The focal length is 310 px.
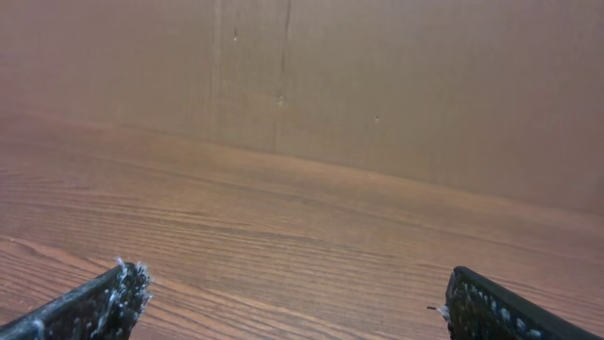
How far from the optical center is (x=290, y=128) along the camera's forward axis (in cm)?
63.6

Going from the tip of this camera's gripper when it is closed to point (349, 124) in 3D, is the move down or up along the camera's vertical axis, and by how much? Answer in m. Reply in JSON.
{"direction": "up", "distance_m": 0.123}

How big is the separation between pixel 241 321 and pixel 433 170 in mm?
477

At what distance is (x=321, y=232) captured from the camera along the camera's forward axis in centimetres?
42.5

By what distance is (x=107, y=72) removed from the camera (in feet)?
2.204

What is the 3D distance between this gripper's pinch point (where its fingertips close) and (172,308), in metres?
0.251

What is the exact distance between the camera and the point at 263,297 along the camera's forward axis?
1.030ft

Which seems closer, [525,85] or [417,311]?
[417,311]

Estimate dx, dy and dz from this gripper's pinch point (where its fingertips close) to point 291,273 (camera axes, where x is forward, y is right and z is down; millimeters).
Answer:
(255, -9, 85)

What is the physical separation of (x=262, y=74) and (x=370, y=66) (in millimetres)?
208

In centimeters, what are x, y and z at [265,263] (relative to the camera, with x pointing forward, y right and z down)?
(36.0, -4.0, 11.1)

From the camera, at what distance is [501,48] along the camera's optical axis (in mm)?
511

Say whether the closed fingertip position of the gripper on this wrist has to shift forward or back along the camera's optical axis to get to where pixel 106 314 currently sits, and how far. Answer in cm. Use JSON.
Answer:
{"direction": "back", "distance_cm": 2.0}

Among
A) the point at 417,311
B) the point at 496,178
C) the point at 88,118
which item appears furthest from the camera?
the point at 88,118

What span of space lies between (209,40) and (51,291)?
0.489 metres

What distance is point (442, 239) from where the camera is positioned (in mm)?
443

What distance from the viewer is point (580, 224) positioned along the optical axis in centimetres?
52.7

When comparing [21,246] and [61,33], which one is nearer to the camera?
[21,246]

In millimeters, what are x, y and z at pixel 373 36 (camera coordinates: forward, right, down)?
(543, 131, -236)

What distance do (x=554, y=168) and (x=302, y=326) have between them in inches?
22.23

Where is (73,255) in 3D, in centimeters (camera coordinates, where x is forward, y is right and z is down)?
(33.5, -25.0, 9.6)

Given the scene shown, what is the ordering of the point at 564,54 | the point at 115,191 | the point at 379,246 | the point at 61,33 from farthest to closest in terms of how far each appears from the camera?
the point at 61,33 → the point at 564,54 → the point at 115,191 → the point at 379,246

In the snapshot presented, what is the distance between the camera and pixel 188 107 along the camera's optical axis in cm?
66.3

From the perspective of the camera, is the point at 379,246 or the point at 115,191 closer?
the point at 379,246

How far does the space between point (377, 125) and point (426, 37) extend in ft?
0.568

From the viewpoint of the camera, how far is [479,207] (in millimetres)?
543

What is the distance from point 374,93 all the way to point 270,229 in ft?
1.076
